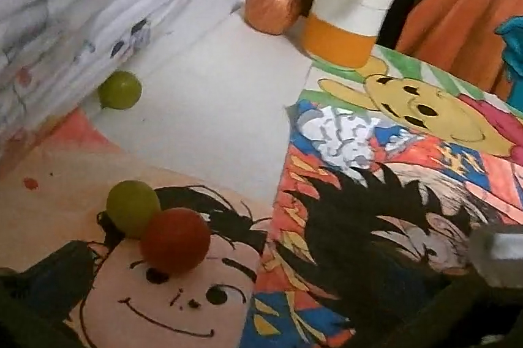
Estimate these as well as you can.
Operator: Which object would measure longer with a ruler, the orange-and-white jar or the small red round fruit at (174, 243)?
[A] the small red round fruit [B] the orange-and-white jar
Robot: [B] the orange-and-white jar
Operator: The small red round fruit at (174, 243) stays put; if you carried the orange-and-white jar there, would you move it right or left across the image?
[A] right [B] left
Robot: [B] left
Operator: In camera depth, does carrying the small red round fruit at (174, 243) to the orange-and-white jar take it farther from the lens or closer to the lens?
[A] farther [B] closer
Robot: [A] farther
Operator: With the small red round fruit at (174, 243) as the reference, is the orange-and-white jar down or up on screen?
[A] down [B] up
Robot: [B] up
